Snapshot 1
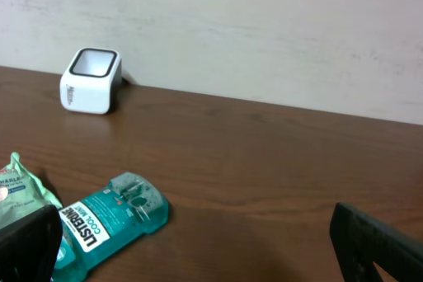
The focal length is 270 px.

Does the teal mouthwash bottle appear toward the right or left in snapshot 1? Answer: left
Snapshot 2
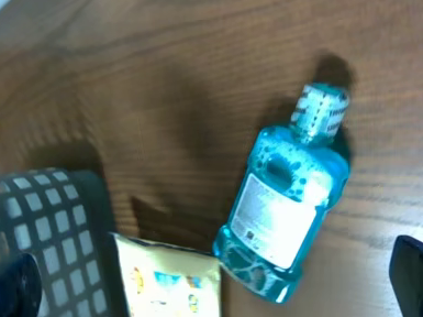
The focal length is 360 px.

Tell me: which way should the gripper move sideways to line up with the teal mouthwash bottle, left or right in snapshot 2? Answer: right
